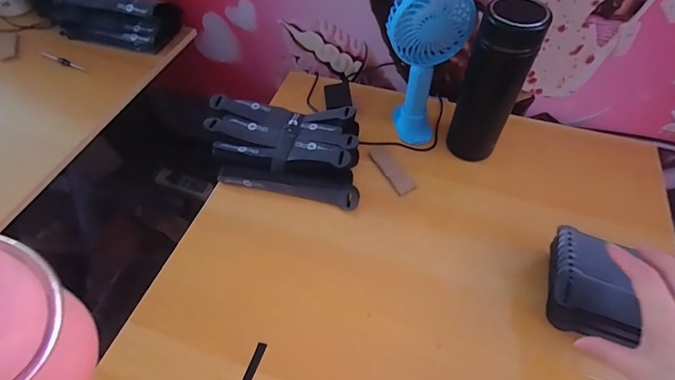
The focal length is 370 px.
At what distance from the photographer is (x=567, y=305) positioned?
0.370 metres

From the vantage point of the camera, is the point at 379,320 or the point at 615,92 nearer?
the point at 379,320

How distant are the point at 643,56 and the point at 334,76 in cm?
47.4

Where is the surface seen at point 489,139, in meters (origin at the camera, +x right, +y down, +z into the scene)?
(0.216, -0.072, 0.525)

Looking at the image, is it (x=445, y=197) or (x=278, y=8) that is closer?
(x=445, y=197)

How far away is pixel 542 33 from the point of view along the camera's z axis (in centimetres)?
40.9

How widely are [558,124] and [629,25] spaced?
0.530 ft

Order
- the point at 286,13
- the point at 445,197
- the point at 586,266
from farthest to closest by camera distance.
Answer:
the point at 286,13 → the point at 445,197 → the point at 586,266

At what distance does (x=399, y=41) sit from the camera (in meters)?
0.479

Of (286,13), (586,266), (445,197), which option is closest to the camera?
(586,266)

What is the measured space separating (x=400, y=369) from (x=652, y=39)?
1.775 ft

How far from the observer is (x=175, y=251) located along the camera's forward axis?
465mm

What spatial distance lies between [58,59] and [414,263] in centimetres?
71.6

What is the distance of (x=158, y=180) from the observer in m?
1.107

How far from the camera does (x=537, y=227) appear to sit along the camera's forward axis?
1.520 ft

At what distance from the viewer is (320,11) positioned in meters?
0.631

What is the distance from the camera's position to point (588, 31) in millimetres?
510

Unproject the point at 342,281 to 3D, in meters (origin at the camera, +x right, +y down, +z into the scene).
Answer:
(0.006, 0.115, 0.466)

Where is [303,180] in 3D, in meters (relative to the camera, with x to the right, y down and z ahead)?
(-0.047, -0.014, 0.510)

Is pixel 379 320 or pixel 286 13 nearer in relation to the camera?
pixel 379 320

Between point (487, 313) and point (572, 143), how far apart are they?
319mm

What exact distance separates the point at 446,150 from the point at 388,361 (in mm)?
311

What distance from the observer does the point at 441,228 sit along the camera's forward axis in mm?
482
